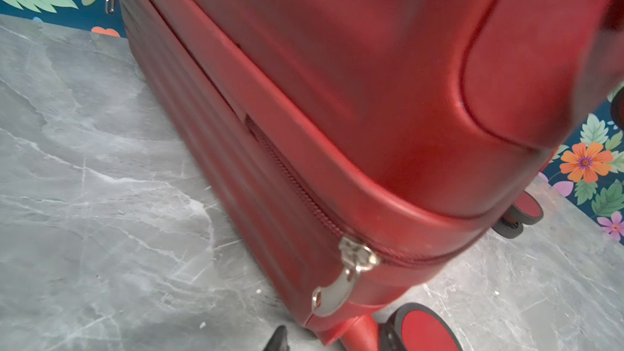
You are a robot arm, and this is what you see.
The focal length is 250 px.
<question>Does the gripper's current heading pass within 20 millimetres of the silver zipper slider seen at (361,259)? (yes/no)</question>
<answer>No</answer>
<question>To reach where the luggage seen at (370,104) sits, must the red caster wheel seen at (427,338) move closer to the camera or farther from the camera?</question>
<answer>Closer</answer>
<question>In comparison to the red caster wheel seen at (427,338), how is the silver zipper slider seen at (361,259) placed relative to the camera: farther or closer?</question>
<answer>Closer</answer>
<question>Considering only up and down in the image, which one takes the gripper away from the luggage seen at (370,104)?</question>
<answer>Down</answer>
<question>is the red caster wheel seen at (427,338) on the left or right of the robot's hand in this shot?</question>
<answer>Right</answer>
